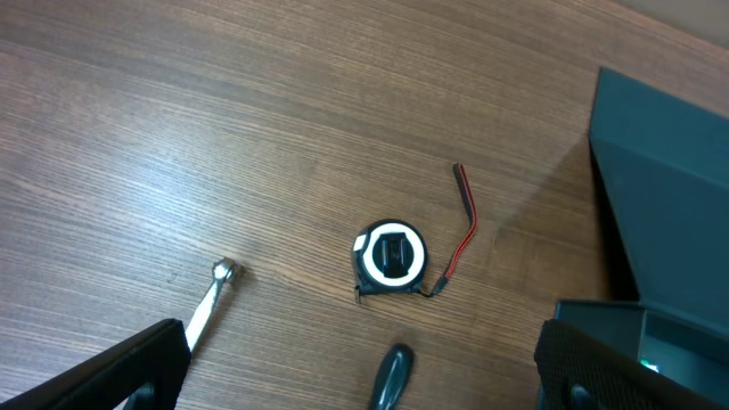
Right now, the tape measure at pixel 388,248 is 16.8 cm from the gripper tips.
